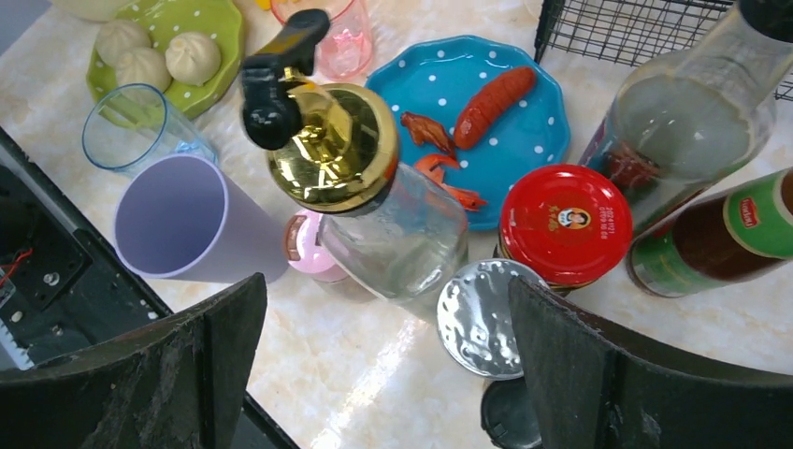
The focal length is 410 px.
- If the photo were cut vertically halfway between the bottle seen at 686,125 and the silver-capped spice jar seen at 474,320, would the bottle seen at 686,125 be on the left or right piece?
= right
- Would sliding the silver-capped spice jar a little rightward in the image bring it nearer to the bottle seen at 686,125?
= yes
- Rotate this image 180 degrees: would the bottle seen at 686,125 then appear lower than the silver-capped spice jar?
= yes
